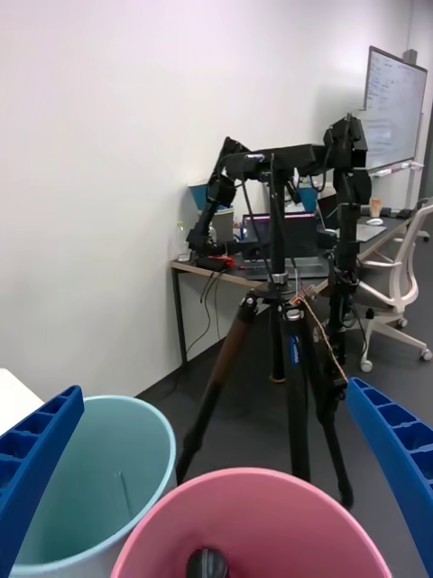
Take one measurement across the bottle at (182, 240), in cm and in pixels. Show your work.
True span ~ 20.6 cm
Edge pixels: (182, 221), (182, 260)
Span in the image = 260 - 221 = 39 px
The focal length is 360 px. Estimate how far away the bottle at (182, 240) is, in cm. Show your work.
Distance from the camera = focal length * true span / span in the image = 360 * 20.6 / 39 = 190.2 cm
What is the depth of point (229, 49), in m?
1.876
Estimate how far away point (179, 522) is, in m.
0.266
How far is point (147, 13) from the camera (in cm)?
148.1
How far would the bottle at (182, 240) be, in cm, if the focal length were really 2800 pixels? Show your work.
Distance from the camera = focal length * true span / span in the image = 2800 * 20.6 / 39 = 1479.0 cm
